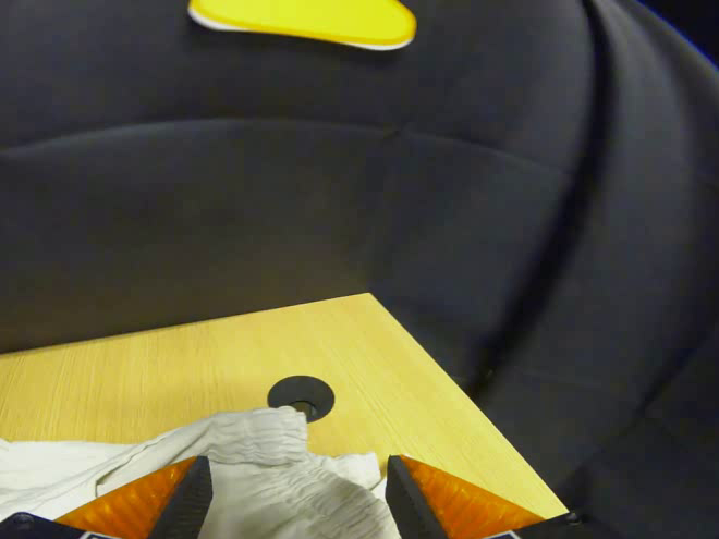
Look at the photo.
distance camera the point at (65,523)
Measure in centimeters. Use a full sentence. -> The camera is separated from the point at (65,523) by 4.6 centimeters.
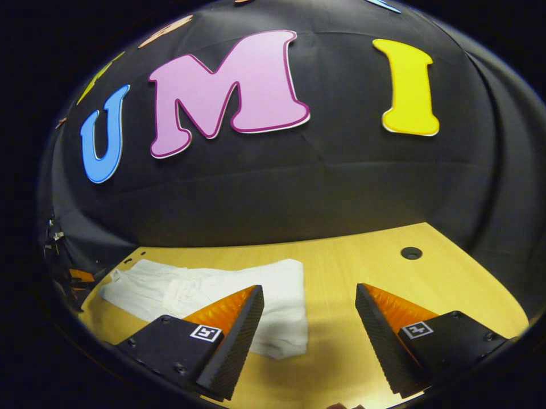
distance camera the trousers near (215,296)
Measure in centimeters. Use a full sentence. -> The camera is separated from the trousers near (215,296) by 29.0 centimeters.
